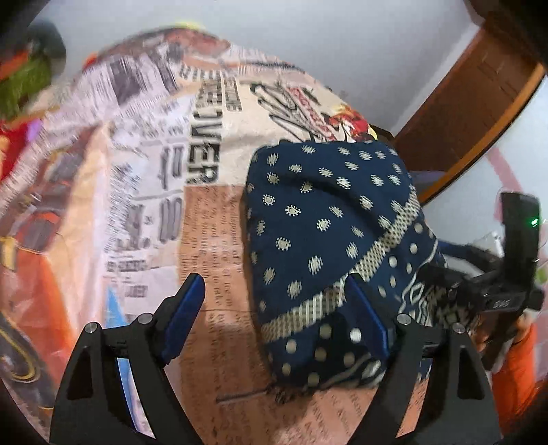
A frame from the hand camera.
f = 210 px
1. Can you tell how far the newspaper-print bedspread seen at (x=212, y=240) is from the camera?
0.220 m
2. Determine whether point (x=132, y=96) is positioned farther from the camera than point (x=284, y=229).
Yep
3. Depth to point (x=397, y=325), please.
0.064 m
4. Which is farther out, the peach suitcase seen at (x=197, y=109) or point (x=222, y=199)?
Peach suitcase not visible
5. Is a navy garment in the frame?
Yep
